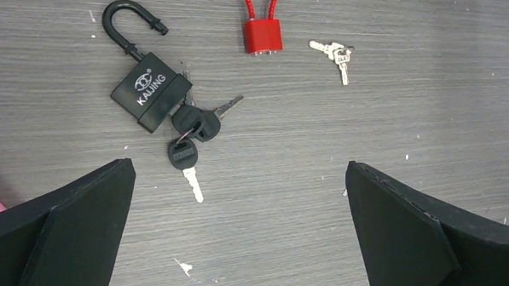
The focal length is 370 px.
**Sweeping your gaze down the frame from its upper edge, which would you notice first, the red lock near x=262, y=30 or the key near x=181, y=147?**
The red lock

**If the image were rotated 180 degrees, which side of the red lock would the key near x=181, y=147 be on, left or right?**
Right

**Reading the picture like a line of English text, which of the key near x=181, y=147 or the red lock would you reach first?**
The key

